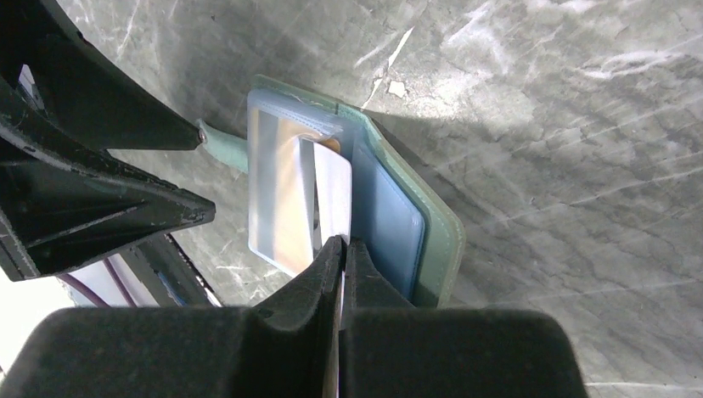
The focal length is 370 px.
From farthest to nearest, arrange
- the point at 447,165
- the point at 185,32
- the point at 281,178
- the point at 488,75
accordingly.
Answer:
the point at 185,32 > the point at 281,178 > the point at 447,165 > the point at 488,75

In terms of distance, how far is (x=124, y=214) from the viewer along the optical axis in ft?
0.571

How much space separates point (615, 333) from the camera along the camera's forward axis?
5.10 inches

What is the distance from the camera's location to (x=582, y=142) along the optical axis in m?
0.116

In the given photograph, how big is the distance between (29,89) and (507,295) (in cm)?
25.9

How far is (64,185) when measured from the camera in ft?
0.509

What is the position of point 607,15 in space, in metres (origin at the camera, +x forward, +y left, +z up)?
(0.101, -0.072, 0.052)

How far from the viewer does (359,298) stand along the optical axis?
0.276ft

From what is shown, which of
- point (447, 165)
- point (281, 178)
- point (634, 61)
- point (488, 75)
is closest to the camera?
point (634, 61)

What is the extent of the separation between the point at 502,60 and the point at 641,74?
0.129ft

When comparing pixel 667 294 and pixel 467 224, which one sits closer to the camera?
pixel 667 294

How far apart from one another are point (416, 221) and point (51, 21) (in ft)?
0.636

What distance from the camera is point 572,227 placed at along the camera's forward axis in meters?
0.126

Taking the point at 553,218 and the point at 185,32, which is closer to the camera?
the point at 553,218

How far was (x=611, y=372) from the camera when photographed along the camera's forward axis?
135mm

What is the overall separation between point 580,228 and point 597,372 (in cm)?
6.1

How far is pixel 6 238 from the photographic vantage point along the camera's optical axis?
14.5cm

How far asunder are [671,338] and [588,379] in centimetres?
3.6

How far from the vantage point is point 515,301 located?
15.0cm

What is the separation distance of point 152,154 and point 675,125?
0.329 meters

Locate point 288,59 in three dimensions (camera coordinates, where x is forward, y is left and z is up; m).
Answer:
(0.179, 0.031, 0.068)

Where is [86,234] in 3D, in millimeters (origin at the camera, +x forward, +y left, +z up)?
(176, 125, -17)

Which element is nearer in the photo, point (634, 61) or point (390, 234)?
point (634, 61)
